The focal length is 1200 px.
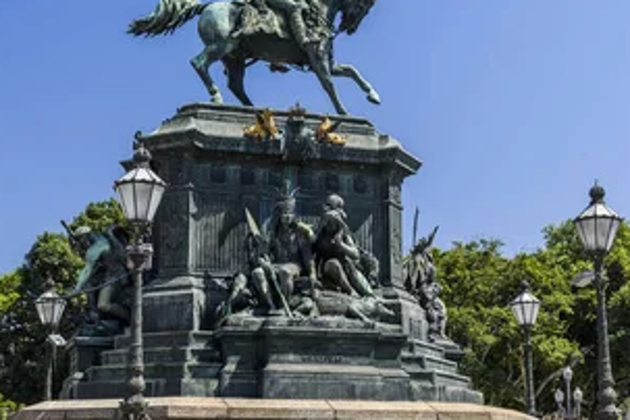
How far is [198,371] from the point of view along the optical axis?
17690mm

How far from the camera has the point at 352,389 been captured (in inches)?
695

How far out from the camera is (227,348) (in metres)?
17.9

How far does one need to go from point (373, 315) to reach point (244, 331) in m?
2.31

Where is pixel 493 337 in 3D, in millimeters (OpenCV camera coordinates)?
(6400, 4580, 43033)

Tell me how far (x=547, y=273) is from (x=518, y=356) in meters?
3.39

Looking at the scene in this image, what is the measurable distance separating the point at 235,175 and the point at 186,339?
10.4ft

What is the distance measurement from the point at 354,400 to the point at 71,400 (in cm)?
437

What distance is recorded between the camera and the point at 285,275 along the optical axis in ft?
61.1

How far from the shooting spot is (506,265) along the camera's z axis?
4674cm

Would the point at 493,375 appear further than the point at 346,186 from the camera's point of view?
Yes

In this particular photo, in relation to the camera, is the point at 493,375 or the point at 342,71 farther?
the point at 493,375

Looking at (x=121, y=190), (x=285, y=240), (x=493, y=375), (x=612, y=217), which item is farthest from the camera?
(x=493, y=375)

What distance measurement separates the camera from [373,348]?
18429 millimetres

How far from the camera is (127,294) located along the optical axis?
20.3 m

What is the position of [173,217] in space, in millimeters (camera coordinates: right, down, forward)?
(-2311, 119, 19571)

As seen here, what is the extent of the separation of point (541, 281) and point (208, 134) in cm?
2762

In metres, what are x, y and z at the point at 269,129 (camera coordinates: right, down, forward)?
(-0.77, -1.34, 20.15)

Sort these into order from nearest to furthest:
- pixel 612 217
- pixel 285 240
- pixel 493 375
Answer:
pixel 612 217, pixel 285 240, pixel 493 375

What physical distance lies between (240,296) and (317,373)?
1.79 m

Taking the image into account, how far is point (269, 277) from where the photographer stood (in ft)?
60.6

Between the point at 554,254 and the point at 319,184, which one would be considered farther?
the point at 554,254

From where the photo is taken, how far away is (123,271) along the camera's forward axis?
2057cm
